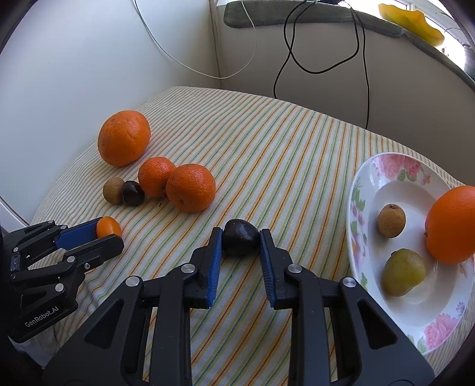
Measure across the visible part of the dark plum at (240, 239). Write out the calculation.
True size ≈ 2.5 cm
Opposite edges: (240, 257), (242, 219)
Size in the image = sqrt((242 - 240)^2 + (257 - 219)^2) = 38 px
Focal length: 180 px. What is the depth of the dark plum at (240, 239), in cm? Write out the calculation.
Distance from the camera = focal length * true size / size in the image = 180 * 2.5 / 38 = 11.8 cm
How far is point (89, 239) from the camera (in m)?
0.117
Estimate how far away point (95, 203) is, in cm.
15.4
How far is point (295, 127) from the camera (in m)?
0.200
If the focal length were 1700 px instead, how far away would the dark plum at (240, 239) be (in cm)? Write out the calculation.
Distance from the camera = focal length * true size / size in the image = 1700 * 2.5 / 38 = 111.8 cm
